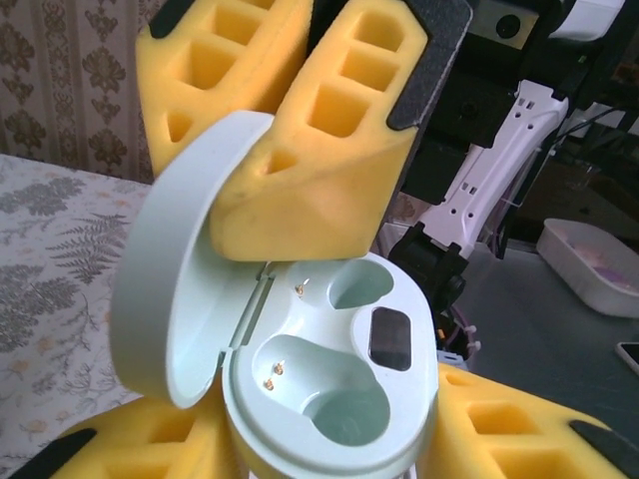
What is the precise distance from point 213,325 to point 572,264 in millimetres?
817

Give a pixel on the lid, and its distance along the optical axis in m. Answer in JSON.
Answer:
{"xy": [165, 289], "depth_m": 0.045}

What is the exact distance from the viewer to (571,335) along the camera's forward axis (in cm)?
61.3

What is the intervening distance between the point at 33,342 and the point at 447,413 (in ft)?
1.46

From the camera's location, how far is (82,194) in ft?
1.98

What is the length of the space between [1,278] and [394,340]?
1.707 ft

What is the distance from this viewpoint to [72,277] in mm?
461

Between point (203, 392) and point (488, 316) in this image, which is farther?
point (488, 316)

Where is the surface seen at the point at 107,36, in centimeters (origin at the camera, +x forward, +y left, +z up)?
(60.9, 34.2, 32.3)

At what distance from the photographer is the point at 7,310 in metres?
0.40

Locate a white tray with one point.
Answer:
(594, 264)

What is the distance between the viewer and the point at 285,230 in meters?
0.07

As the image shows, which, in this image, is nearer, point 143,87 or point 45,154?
point 143,87

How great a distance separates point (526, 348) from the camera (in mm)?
560

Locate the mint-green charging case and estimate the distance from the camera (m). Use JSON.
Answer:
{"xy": [334, 389], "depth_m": 0.073}

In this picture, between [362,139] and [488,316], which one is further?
[488,316]

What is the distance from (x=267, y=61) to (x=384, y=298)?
0.06 m

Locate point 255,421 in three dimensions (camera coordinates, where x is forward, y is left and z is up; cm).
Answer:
(6.2, 1.1, -2.9)

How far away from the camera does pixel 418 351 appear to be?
2.95 inches

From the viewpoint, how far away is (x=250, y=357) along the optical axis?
0.07 m
